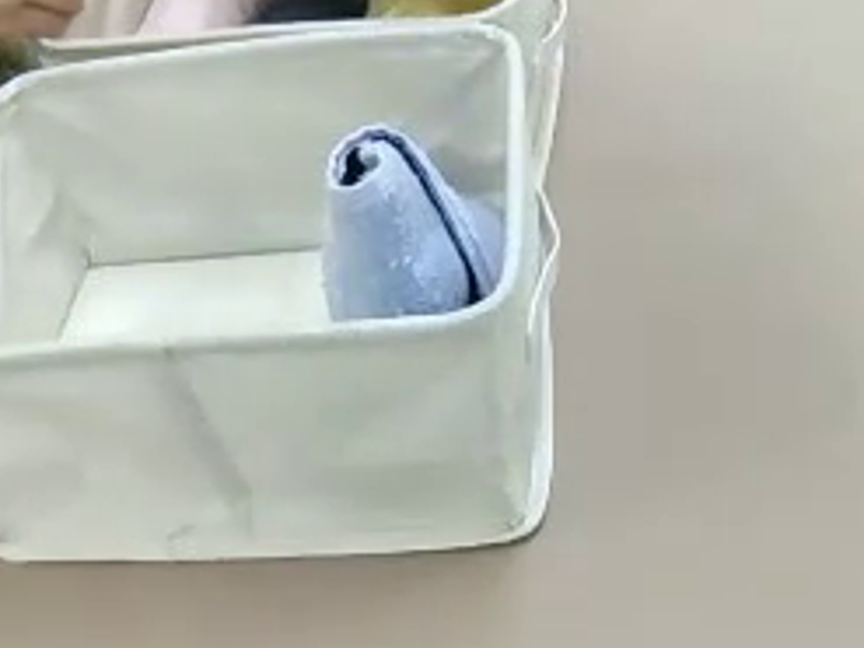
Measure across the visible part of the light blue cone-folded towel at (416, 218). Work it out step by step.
Real size ≈ 6.9 cm
Edge pixels: (416, 141), (416, 316)
Apparent size = 316 − 141 = 175 px
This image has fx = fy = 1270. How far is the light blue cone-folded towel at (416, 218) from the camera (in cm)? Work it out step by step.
Distance = focal length × real size ÷ apparent size = 1270 × 6.9 ÷ 175 = 50.1 cm
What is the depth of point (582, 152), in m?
0.76
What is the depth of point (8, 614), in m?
0.58
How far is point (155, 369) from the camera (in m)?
0.50
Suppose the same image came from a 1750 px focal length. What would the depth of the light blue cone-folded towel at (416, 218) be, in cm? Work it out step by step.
Distance = focal length × real size ÷ apparent size = 1750 × 6.9 ÷ 175 = 69.0 cm
